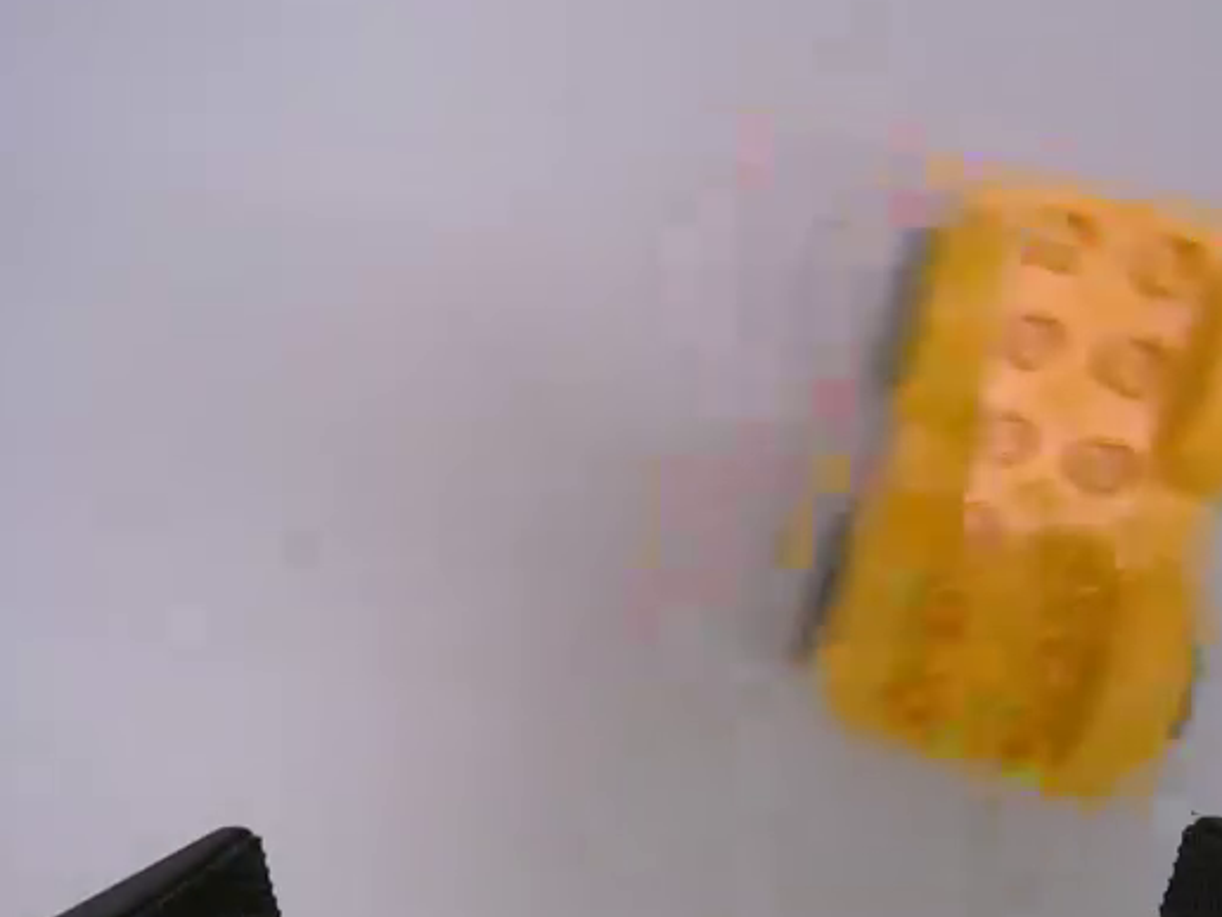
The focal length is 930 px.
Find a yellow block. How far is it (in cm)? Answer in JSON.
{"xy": [1057, 472], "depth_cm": 12.7}
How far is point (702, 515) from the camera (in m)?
0.163
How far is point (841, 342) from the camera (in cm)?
15.4
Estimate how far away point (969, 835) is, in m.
0.165
